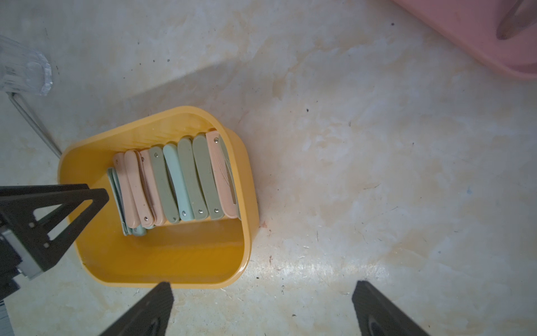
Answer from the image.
**Question:** vertical distance from gripper axis to the pink tray at (479, 34) (end-effector frame)? Measure in inches. Answer in JSON. Positive means down.
**Answer:** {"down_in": -4.4}

**Question:** What's the approach distance from the fingertips to the pink tray at (479, 34)? Measure in inches. Answer in JSON.
**Answer:** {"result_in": 4.3}

**Question:** The pink tray at (479, 34), relative to the gripper: left side or right side? Answer in JSON.
**Answer:** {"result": "right"}

